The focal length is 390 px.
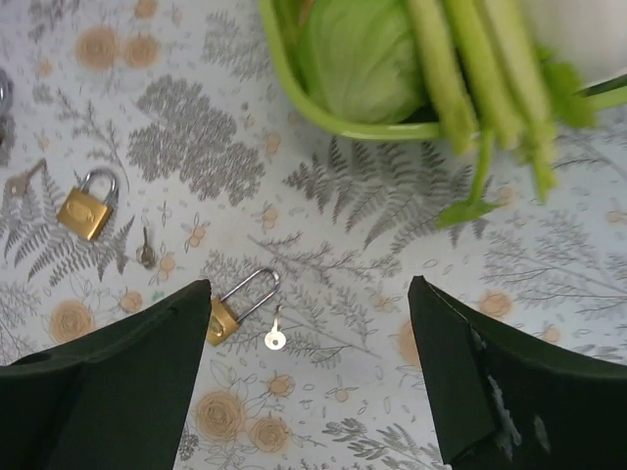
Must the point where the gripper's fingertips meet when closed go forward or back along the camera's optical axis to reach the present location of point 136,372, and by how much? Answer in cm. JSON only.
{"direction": "back", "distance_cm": 6.1}

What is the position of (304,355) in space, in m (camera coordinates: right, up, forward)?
(-0.007, -0.090, 0.296)

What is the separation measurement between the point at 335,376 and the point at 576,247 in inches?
7.95

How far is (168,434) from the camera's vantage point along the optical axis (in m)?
0.107

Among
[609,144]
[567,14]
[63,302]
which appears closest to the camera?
[567,14]

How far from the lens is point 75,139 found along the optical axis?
328 mm

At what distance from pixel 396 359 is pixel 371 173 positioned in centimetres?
14.3

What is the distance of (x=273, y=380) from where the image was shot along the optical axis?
0.978ft

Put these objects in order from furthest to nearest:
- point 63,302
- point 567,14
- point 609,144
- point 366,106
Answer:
point 63,302 > point 609,144 > point 366,106 > point 567,14

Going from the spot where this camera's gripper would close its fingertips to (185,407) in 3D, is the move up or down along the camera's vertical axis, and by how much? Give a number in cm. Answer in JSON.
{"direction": "down", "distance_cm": 3.4}

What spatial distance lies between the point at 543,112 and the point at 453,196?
0.357 ft

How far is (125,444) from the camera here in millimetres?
83

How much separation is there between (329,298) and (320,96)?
14.6 cm

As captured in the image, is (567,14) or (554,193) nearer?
(567,14)

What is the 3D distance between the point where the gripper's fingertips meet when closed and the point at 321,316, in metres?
0.153

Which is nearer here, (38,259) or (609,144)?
(609,144)

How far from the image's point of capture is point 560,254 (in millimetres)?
279

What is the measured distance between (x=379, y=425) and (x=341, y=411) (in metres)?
0.030

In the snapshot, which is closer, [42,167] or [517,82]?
[517,82]

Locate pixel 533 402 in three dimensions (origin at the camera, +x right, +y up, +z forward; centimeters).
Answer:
(3.8, -2.9, 6.6)

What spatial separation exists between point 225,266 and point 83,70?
0.700 ft

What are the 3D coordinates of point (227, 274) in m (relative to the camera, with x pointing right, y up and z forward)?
(-0.068, -0.028, 0.306)

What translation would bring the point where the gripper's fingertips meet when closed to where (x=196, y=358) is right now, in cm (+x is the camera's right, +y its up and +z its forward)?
(-3.9, -2.2, -1.9)

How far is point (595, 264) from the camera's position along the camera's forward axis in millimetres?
276

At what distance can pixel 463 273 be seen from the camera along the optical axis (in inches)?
11.28

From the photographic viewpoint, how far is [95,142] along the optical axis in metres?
0.325

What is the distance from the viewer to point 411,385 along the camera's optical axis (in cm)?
28.6
